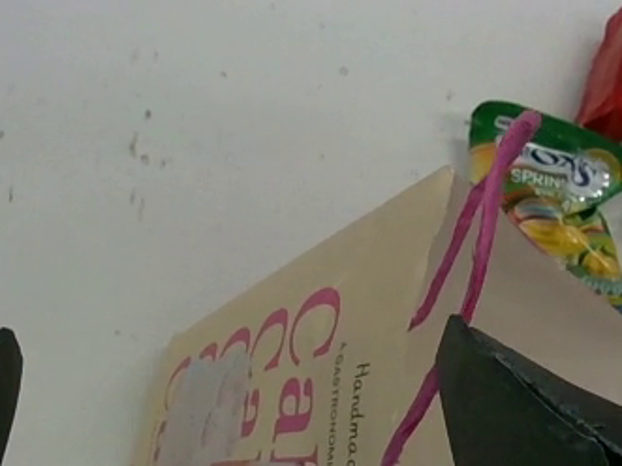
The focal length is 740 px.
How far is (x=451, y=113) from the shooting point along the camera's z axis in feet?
2.004

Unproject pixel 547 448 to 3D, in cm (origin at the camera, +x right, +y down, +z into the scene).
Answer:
(3.1, 2.9, 9.8)

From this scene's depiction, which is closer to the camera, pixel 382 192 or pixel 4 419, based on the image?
pixel 4 419

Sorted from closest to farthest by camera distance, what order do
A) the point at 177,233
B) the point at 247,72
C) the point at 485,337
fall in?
the point at 485,337 → the point at 177,233 → the point at 247,72

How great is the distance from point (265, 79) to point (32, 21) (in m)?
0.187

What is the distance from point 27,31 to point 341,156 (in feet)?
0.860

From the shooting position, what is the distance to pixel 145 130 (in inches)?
21.48

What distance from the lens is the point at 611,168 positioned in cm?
57.8

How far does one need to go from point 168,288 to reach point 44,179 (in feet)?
0.395

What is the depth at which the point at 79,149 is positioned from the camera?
527 mm

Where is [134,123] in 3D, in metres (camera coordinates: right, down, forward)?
(-0.133, -0.082, 0.546)

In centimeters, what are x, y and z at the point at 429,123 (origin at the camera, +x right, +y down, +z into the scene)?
(9.4, -8.8, 60.3)

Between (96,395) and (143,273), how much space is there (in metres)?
0.089

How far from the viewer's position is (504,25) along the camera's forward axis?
663 millimetres

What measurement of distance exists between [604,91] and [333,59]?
215mm

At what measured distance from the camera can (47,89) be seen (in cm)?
54.2

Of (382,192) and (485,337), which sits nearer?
(485,337)

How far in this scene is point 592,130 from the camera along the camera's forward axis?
1.949ft

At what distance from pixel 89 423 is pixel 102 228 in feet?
0.447

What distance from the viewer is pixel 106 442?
0.450 metres

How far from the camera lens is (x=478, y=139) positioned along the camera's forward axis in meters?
0.576

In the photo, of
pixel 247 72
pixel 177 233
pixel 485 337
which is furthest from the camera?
pixel 247 72

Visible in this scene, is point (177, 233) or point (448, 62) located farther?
point (448, 62)
